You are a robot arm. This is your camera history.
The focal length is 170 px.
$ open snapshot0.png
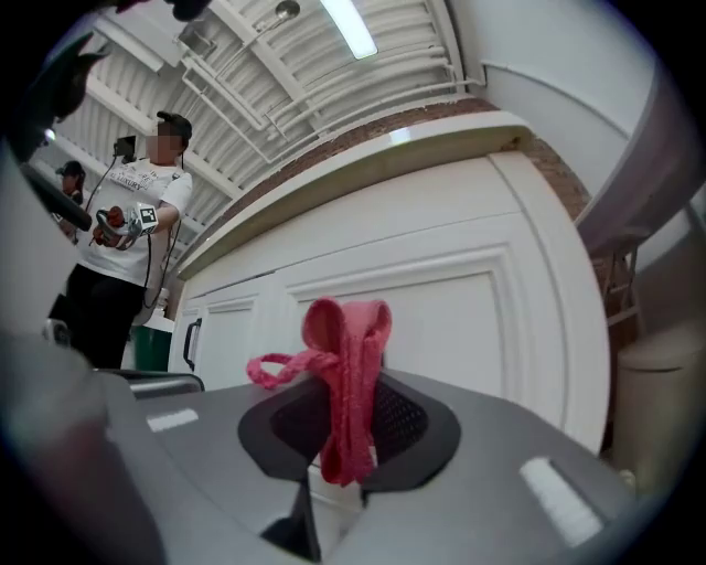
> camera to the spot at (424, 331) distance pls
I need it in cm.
Looks like 12.1cm.
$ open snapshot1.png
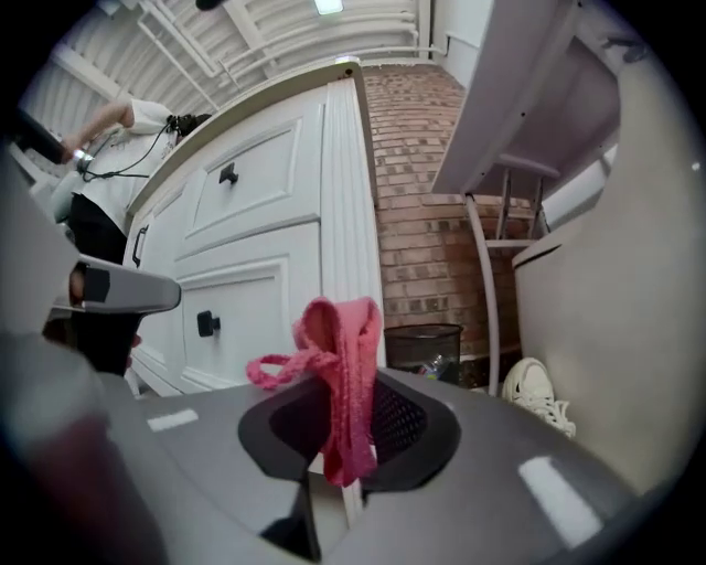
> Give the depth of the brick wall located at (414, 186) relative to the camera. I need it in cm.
Estimated at 65.1cm.
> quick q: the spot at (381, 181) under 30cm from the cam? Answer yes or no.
No
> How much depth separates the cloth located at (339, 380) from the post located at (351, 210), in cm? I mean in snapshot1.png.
Roughly 6.8cm farther from the camera.
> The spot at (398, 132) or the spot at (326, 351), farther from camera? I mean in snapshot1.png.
The spot at (398, 132) is farther.
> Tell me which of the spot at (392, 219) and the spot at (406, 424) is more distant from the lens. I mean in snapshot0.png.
Probably the spot at (392, 219).
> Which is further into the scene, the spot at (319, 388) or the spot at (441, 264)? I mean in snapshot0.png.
The spot at (441, 264).
